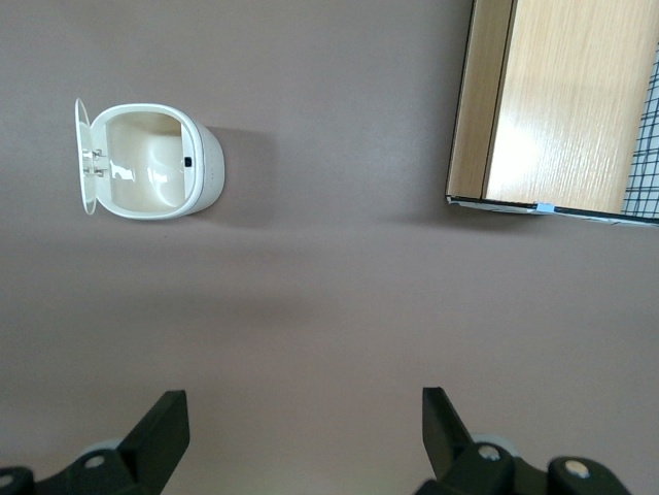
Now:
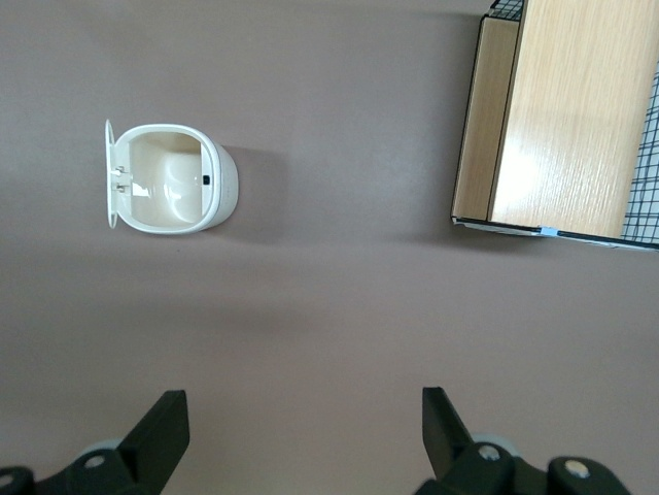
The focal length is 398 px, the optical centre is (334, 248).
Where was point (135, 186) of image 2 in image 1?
[118, 169]
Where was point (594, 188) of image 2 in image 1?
[593, 162]
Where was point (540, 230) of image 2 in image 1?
[536, 206]
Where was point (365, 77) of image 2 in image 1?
[353, 51]
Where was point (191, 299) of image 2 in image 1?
[180, 286]
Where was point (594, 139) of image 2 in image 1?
[594, 110]
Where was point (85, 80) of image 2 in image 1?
[60, 60]
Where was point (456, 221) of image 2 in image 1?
[451, 200]
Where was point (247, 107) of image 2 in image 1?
[231, 85]
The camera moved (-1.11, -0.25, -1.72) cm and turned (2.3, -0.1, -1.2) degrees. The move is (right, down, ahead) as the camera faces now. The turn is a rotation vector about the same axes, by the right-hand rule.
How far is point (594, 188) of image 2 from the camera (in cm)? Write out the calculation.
Match in image 1: (593, 162)
Lens distortion: small
Without the rotation = (593, 162) rotated by (-2.3, 0.1, 1.2) degrees = (594, 184)
Parallax in y = 184 - 188 = -4 px, too small to triangulate
Depth by eye ~ 43.9 cm
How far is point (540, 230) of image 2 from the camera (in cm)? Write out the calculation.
Match in image 1: (536, 206)
Lens distortion: small
Without the rotation = (536, 206) rotated by (-2.3, 0.1, 1.2) degrees = (537, 226)
Parallax in y = 226 - 230 = -4 px, too small to triangulate
Depth by eye ~ 38.1 cm
